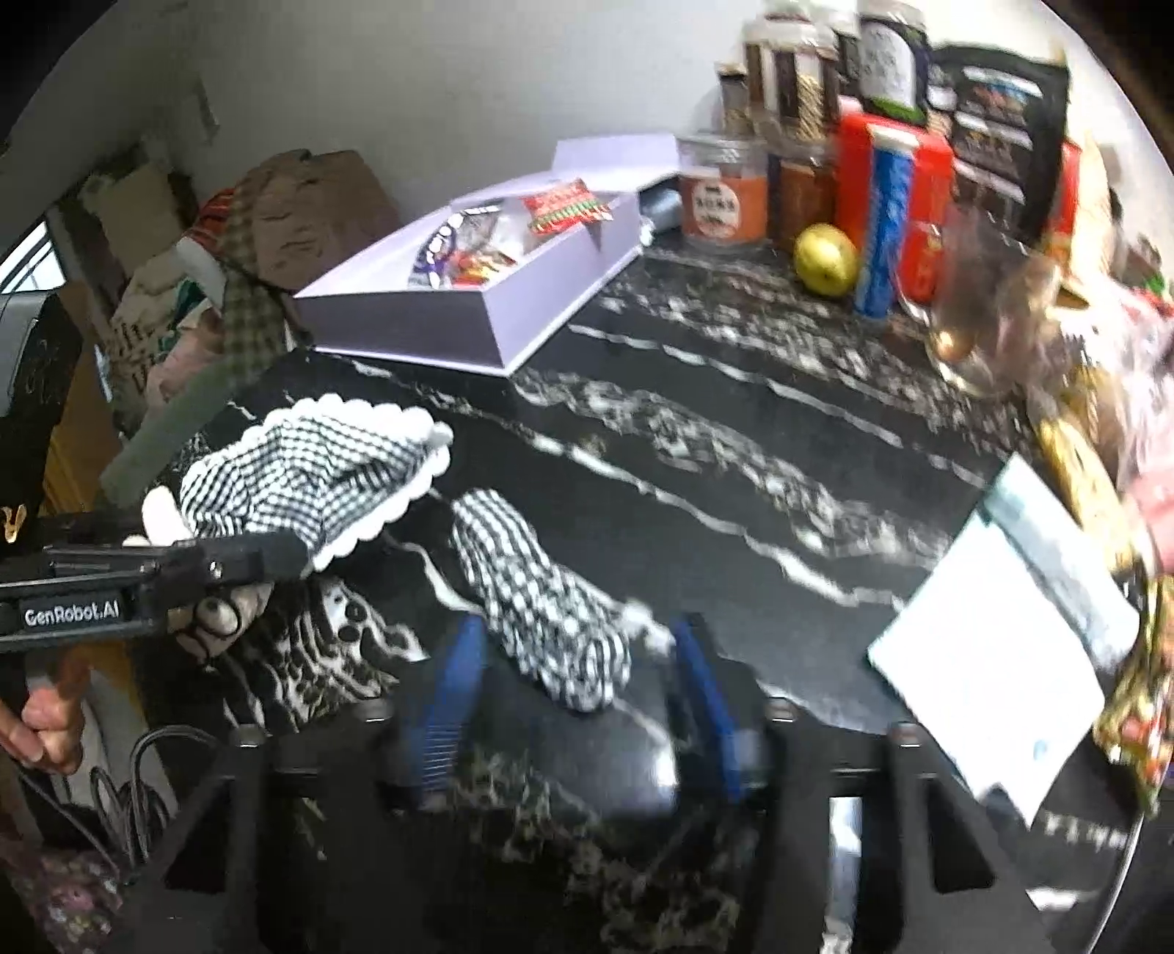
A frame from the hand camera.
Give me the width of the black-and-white checked scrunchie @ (569, 641), please. Measure in metres. -> about 0.033 m
Seen from the camera, which is farther off, the black-and-white checked scrunchie @ (569, 641) or the red snack packet @ (572, 203)? -> the red snack packet
How far into the scene is the red canister @ (919, 263), counting from the camera in metres? -> about 0.243 m
